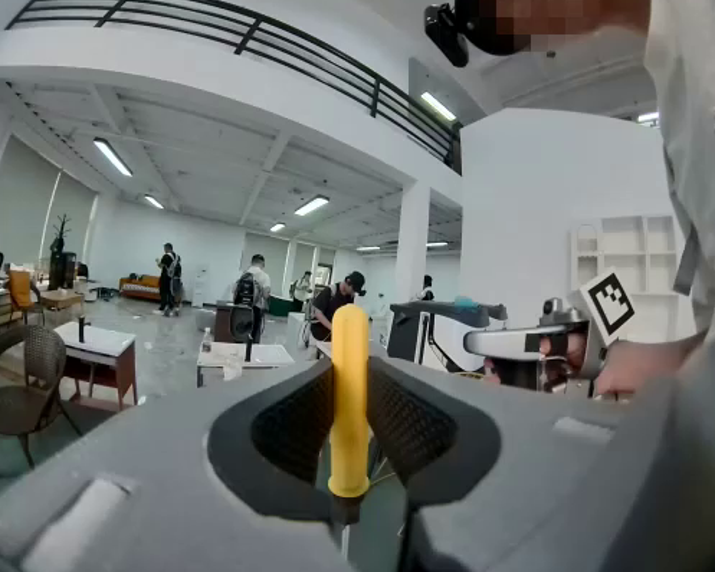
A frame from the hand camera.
The handle at (x=348, y=398) sits 0.4 feet from the camera.
The photo places the surface at (x=318, y=309) at a depth of 7.4 feet.
Checking the surface at (x=324, y=134) against the surface at (x=310, y=173), the one with less depth is the surface at (x=324, y=134).
Ranking the surface at (x=297, y=230) and the surface at (x=407, y=447) by depth, the farther comes out as the surface at (x=297, y=230).
The real-world distance between the surface at (x=407, y=447) and the surface at (x=446, y=173) is approximately 10.2 feet.
The z-distance from the camera to the surface at (x=446, y=173) is 8.2 feet.
